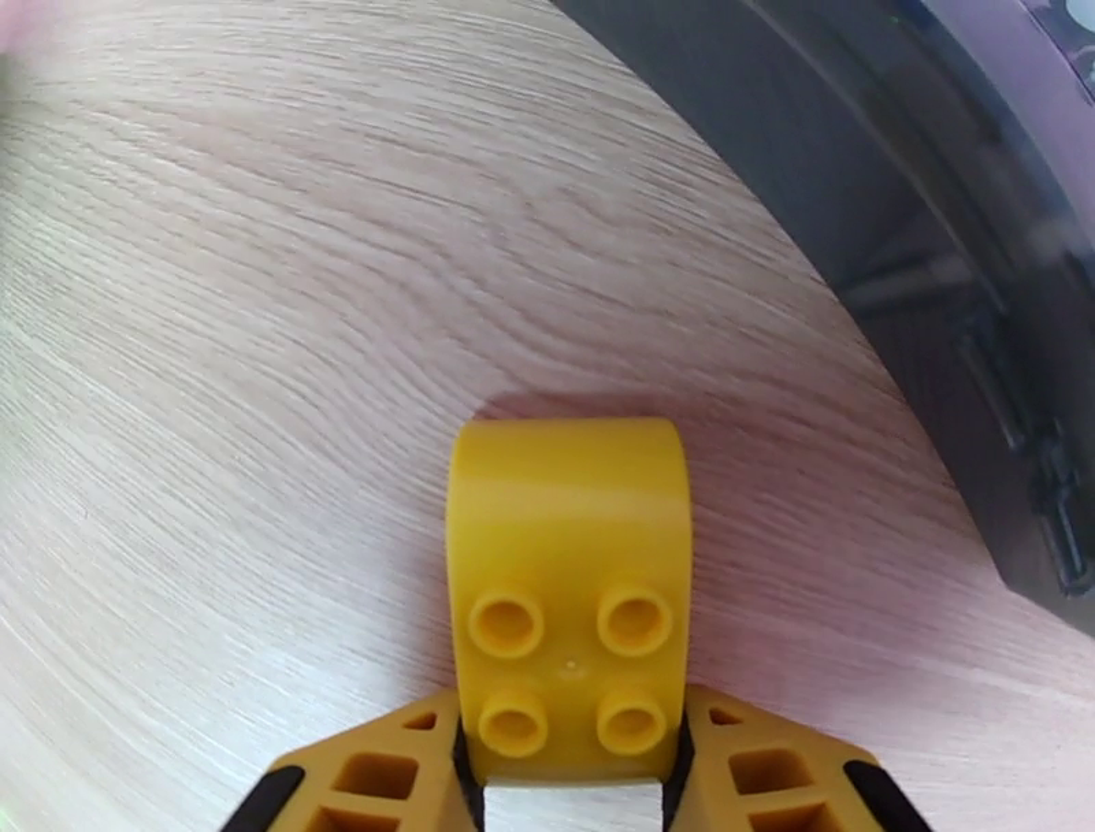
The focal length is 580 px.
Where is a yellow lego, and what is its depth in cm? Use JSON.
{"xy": [568, 512], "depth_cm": 7.2}
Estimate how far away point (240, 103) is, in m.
0.08
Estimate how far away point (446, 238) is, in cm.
8.7
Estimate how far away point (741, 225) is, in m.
0.09
